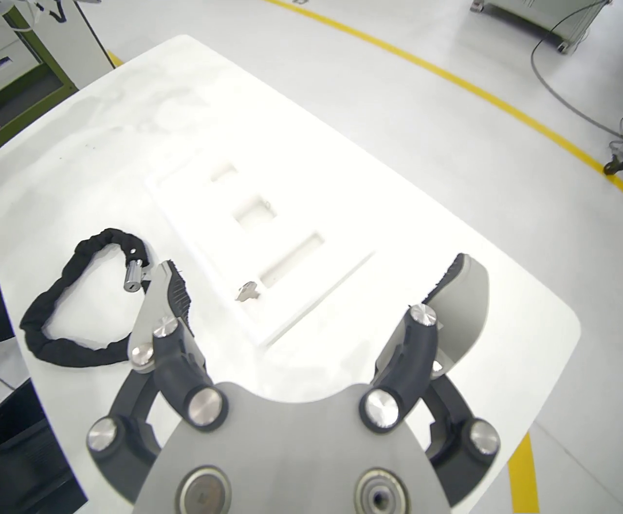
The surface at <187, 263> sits 13.0 in from the camera.
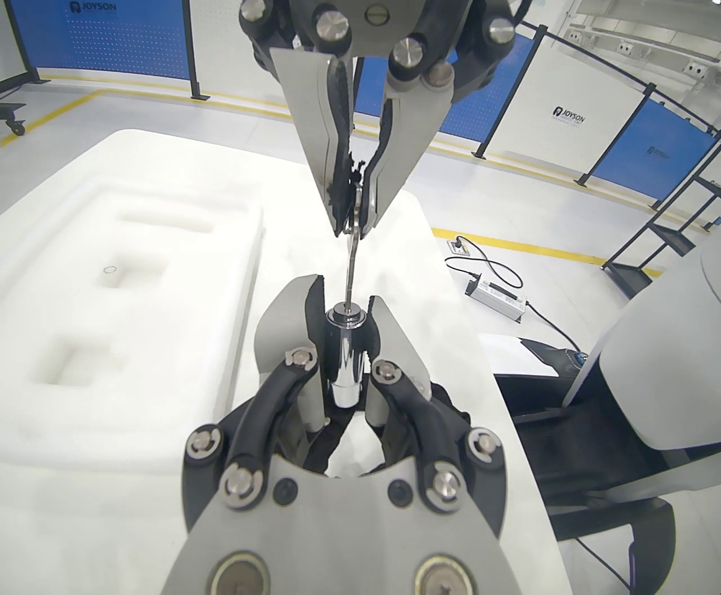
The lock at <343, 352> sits 4.4 in from the camera.
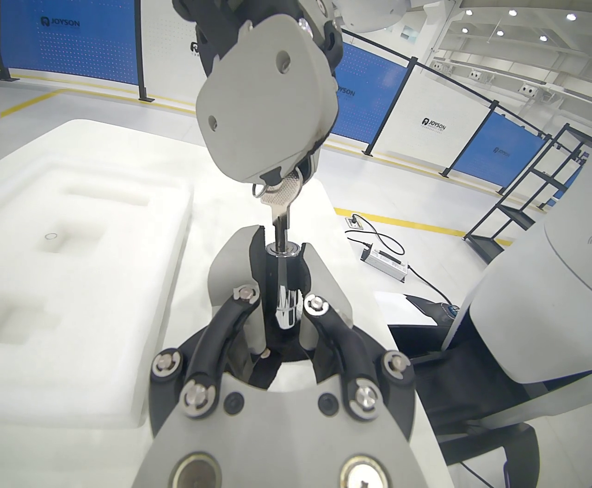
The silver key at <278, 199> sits 3.9 in from the camera.
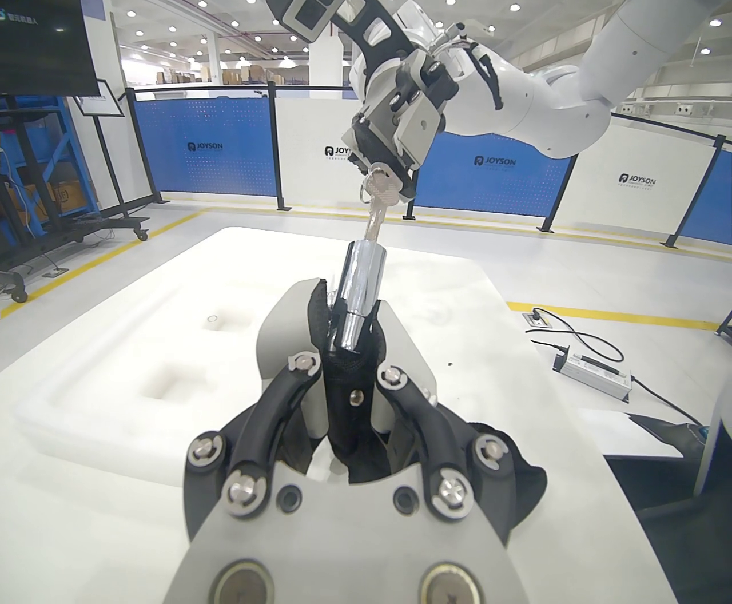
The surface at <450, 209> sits 114.3 in from the camera.
